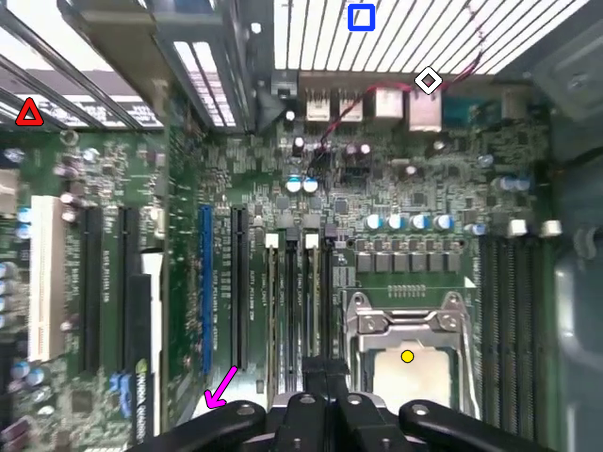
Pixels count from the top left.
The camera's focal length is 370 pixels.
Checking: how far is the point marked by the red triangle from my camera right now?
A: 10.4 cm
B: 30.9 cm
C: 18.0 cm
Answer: C
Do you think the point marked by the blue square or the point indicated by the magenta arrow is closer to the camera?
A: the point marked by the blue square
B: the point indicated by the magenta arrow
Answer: A
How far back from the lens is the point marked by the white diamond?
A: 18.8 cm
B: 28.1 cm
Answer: A
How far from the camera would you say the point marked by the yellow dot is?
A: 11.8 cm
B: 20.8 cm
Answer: B
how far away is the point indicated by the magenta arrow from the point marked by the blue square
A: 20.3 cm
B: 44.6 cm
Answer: A
